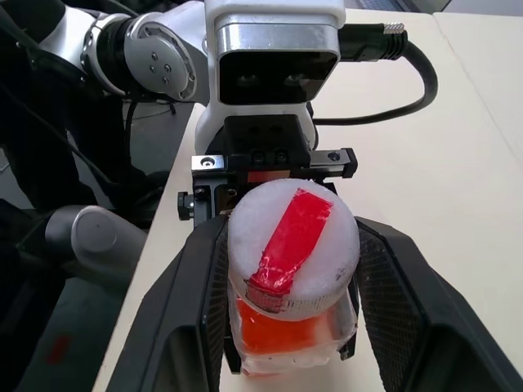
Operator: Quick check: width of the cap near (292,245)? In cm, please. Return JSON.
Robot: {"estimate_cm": 3.4}
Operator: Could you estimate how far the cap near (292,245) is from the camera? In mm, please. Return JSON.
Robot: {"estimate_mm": 82}
